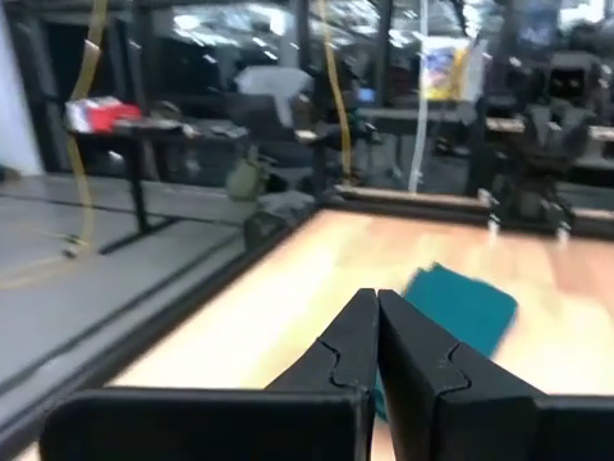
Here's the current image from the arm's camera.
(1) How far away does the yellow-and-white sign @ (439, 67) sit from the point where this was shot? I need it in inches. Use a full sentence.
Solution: The distance between the lens and the yellow-and-white sign @ (439, 67) is 50.4 in.
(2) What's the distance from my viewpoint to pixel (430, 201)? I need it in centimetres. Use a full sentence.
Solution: From the lens, pixel (430, 201) is about 77.8 cm away.
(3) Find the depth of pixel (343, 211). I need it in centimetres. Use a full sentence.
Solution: Pixel (343, 211) sits 78.6 cm from the camera.
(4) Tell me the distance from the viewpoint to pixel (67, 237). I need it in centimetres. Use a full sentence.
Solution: From where the picture was taken, pixel (67, 237) is about 269.2 cm away.
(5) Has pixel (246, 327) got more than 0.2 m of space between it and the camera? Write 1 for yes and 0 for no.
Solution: 1
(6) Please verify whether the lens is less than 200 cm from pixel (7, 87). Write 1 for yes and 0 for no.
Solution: 0
